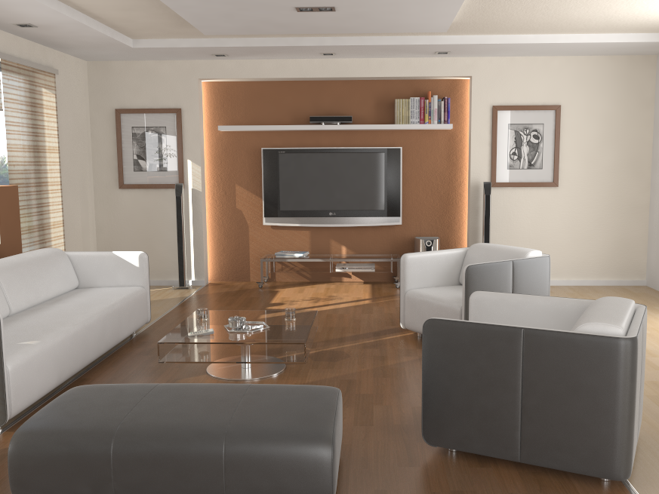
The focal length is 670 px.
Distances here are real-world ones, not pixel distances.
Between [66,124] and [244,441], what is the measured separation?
5391 mm

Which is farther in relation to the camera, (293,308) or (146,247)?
(146,247)

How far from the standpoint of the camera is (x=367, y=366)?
4523 mm

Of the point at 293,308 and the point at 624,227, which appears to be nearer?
the point at 293,308

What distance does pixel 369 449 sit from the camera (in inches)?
126

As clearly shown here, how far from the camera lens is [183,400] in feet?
9.55

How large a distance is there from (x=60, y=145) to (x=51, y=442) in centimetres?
485

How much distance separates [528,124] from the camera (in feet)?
23.8

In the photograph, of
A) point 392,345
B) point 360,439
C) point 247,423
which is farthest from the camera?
point 392,345

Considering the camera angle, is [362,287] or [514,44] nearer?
[514,44]

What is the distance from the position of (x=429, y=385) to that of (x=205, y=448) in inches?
42.2

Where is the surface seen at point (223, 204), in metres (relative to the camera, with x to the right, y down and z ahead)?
(-1.23, -0.49, 7.83)

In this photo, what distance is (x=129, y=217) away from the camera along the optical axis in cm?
766

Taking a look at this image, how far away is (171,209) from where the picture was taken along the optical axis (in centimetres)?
762

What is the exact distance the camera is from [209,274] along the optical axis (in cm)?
794

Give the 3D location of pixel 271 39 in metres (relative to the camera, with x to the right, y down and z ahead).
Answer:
(-0.56, -2.02, 6.54)

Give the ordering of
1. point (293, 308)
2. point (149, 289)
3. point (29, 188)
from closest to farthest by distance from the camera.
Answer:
1. point (293, 308)
2. point (149, 289)
3. point (29, 188)

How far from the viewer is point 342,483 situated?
9.41ft

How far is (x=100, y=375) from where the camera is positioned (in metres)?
4.42

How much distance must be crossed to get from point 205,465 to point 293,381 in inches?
66.2

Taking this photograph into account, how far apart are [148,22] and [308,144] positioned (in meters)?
2.39

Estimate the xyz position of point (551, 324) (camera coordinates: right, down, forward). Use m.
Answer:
(1.17, 0.41, 3.48)

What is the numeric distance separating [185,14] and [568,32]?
355 centimetres
